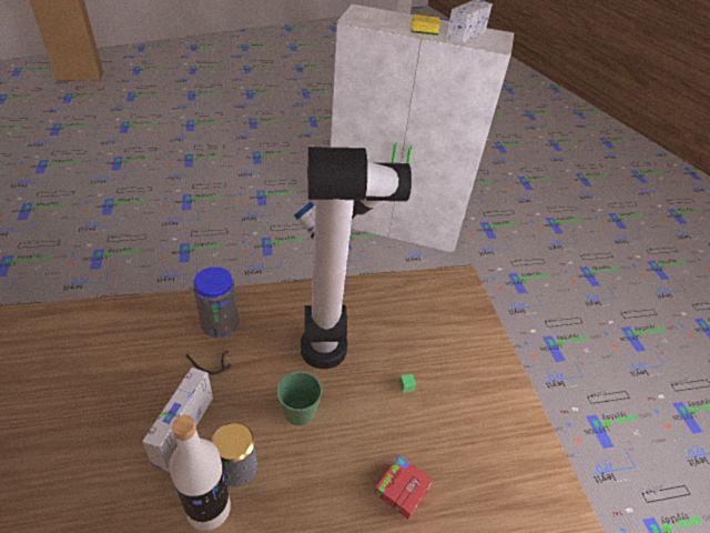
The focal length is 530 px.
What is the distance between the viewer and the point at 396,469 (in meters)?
0.991

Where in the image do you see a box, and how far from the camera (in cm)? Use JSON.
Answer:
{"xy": [403, 486], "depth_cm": 96.8}

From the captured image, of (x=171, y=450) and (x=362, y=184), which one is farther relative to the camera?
(x=171, y=450)

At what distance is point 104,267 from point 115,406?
125.6 centimetres

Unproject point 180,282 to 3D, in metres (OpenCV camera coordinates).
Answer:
(-0.708, 0.065, 2.135)

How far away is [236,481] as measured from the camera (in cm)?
95.3

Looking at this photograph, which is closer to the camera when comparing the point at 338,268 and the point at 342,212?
the point at 342,212

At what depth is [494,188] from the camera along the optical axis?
2773mm

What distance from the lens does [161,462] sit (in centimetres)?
96.2

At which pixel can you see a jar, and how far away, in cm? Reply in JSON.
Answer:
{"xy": [216, 301], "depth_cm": 111.6}

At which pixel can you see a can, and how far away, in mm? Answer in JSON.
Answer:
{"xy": [236, 453], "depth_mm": 905}

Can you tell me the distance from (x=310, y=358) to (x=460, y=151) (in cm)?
120.6

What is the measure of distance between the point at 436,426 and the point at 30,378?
851 mm

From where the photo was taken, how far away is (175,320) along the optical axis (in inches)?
48.56

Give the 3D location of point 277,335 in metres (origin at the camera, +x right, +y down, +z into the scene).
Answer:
(-0.179, 0.161, 1.224)

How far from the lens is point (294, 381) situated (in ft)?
3.516

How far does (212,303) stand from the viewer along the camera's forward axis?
1.118 metres

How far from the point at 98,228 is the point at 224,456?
1.762 meters

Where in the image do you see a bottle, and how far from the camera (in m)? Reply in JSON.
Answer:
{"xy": [199, 476], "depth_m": 0.783}

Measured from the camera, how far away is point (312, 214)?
132.6 centimetres

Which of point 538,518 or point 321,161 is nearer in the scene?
point 321,161
